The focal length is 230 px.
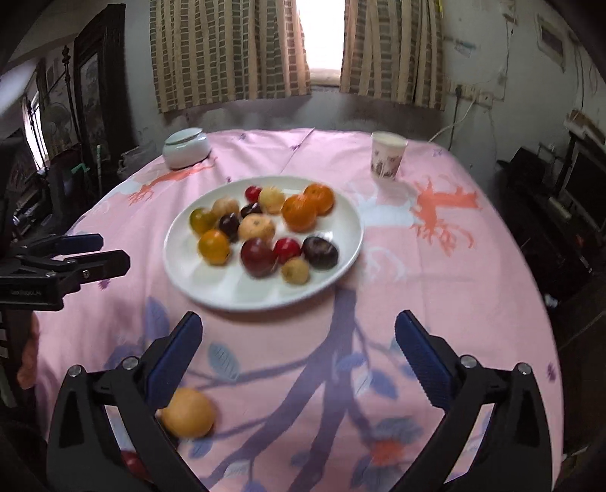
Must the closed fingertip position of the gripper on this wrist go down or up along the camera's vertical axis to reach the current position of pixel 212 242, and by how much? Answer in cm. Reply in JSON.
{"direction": "up", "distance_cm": 4.2}

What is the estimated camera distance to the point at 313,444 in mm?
132

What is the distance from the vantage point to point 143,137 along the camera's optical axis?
127.6 cm

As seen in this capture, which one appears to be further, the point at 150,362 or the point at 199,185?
the point at 199,185

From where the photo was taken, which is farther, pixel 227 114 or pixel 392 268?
pixel 227 114

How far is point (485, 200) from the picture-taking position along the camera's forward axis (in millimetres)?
359

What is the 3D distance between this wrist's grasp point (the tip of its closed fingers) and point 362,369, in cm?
10.2

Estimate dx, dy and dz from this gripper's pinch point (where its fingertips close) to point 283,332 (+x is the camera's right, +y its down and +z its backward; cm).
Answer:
(-1.6, 4.5, -8.3)

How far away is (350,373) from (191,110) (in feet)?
4.920

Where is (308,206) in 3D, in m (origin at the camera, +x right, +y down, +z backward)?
(0.011, -0.052, -0.292)

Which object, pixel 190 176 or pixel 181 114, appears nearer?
pixel 190 176

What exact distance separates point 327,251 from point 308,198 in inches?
3.33

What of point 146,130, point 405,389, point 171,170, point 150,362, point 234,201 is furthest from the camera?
point 146,130

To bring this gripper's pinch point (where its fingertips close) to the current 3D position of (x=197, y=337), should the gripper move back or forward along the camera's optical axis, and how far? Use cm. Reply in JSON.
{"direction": "back", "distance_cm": 3.2}

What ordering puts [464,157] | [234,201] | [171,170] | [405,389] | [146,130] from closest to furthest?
[405,389], [234,201], [171,170], [464,157], [146,130]

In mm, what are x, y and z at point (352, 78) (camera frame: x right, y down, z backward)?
(222, -721, -784)

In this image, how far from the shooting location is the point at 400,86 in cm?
69.9

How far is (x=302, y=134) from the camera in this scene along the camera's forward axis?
619mm

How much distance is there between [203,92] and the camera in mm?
1001

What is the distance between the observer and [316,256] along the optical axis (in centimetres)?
24.7

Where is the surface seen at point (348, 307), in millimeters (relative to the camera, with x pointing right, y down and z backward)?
(49, 61, -229)

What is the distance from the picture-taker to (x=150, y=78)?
0.971 m

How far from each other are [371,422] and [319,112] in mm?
1195

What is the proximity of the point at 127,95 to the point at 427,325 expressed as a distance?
196.7cm

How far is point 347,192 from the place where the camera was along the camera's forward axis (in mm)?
392

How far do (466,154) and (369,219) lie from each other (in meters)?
1.047

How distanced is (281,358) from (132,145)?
1864 millimetres
